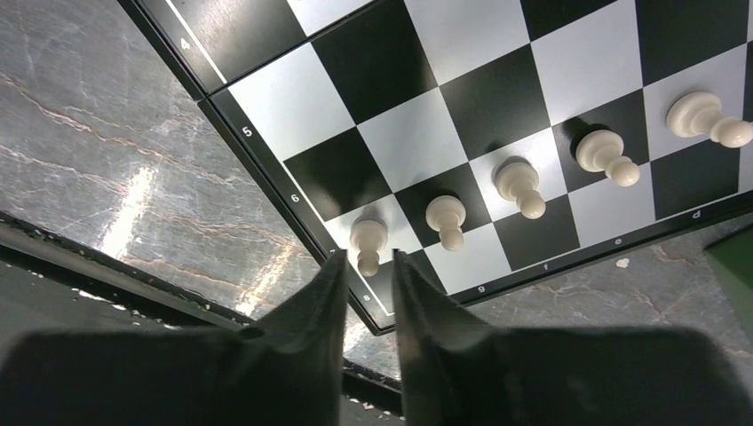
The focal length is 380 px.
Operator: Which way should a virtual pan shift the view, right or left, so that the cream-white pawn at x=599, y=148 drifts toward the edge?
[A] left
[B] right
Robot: A
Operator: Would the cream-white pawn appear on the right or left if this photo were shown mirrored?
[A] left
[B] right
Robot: A
